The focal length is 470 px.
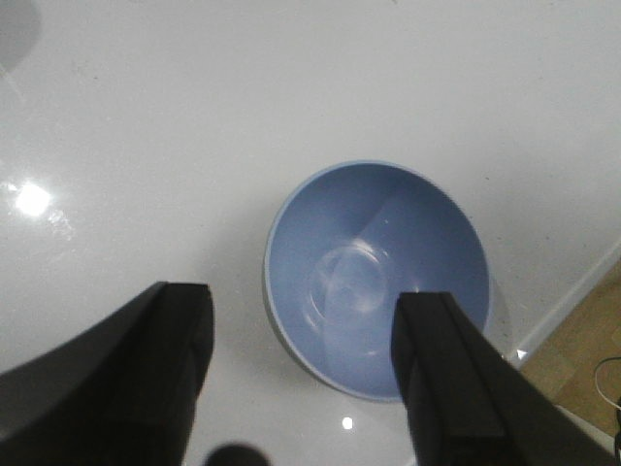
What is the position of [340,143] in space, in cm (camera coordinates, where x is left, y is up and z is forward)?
(-2.2, 5.2, 36.0)

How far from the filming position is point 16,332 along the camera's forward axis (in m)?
0.300

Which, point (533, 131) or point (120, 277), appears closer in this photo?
point (120, 277)

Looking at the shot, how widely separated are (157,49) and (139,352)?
0.331m

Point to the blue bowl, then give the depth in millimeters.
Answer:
(379, 277), 319 millimeters

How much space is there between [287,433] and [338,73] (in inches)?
10.33

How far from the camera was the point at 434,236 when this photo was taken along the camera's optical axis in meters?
0.305

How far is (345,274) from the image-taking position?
0.315 m

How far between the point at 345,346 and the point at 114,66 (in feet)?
0.873

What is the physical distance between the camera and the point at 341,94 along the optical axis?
37.2cm

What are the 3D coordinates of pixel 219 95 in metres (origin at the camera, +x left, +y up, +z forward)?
(0.070, 0.088, 0.363)

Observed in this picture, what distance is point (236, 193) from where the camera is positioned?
34.1 cm

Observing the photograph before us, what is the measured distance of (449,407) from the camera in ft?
0.255

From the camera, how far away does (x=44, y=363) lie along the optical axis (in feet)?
0.255

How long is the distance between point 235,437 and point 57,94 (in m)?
0.270

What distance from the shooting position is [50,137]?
13.45 inches

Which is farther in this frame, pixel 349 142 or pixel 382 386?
pixel 349 142

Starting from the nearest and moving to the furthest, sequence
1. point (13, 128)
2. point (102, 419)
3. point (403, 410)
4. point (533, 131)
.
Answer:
1. point (102, 419)
2. point (403, 410)
3. point (13, 128)
4. point (533, 131)
